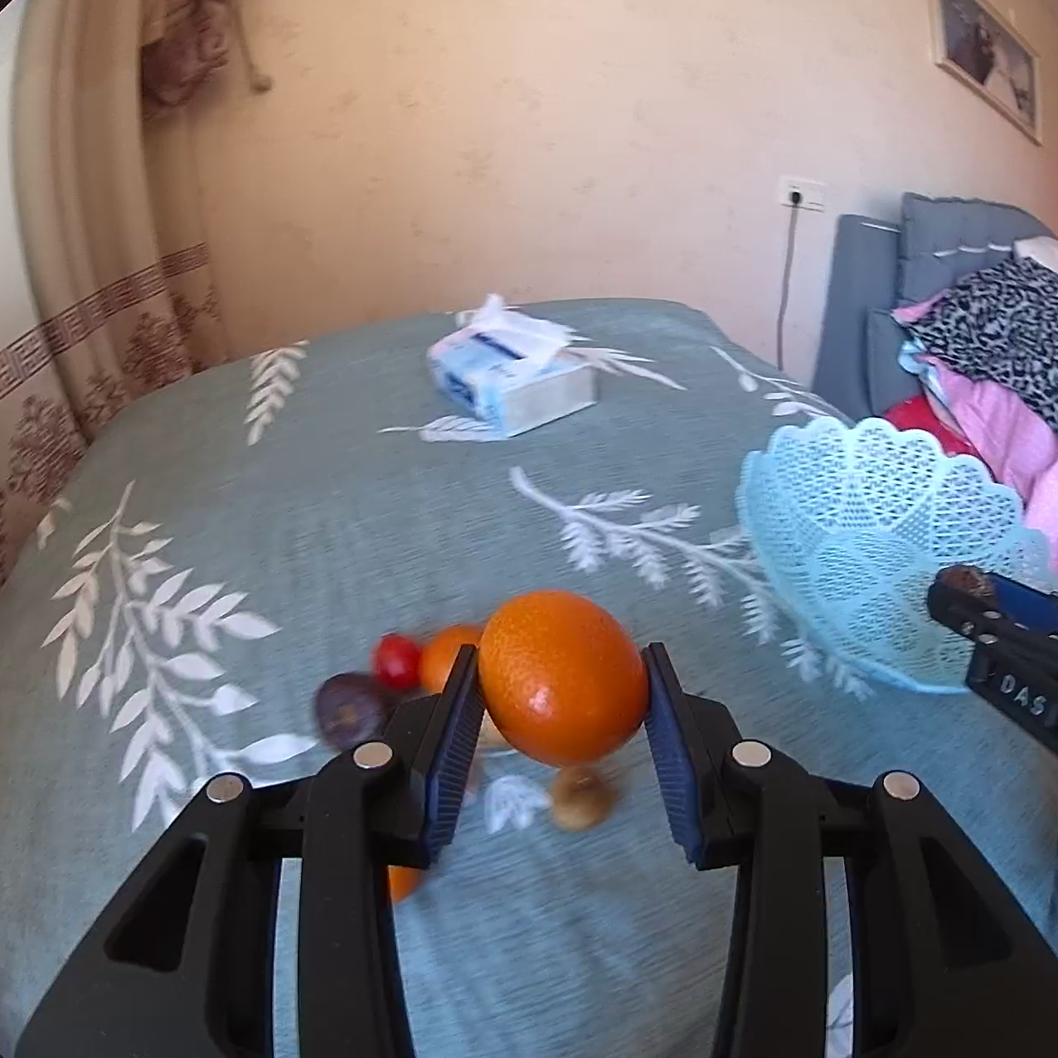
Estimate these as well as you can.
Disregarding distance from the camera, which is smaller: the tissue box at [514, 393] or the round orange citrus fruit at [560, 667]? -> The round orange citrus fruit
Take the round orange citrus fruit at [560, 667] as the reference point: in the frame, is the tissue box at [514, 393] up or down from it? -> Up
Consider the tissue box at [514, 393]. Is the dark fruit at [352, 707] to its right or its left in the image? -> Left
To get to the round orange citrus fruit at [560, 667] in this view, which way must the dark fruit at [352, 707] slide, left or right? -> Right
